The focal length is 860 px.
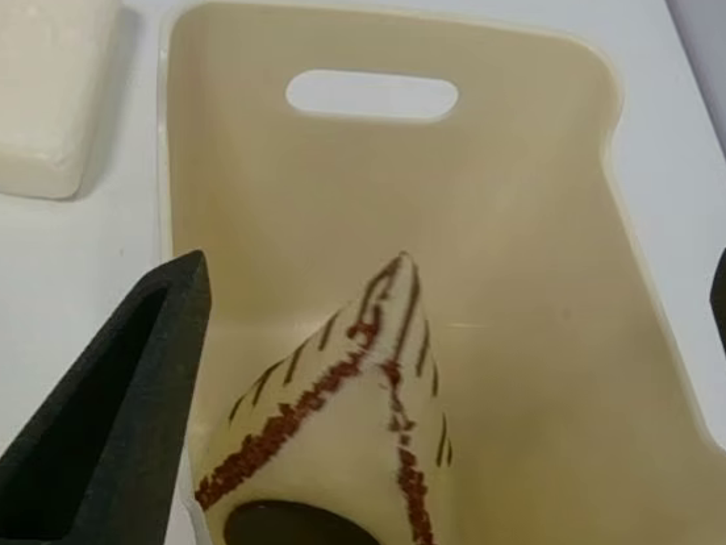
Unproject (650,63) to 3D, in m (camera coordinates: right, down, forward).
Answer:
(0.137, -0.099, 0.408)

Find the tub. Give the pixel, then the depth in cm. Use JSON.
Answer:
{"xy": [391, 192], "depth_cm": 23.5}

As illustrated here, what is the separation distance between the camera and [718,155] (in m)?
0.383

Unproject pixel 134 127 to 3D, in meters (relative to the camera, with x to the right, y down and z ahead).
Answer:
(-0.079, -0.050, 0.303)

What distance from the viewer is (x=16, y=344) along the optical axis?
0.816 ft

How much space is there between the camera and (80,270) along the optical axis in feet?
0.876

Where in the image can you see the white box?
(509, 361)

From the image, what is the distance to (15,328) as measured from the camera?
25.1 centimetres

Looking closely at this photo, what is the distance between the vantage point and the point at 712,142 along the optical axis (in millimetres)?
387

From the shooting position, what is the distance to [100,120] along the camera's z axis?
298 millimetres

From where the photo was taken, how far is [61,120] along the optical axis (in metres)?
0.262

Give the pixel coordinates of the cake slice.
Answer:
(337, 454)

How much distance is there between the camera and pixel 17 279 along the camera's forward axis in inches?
10.22
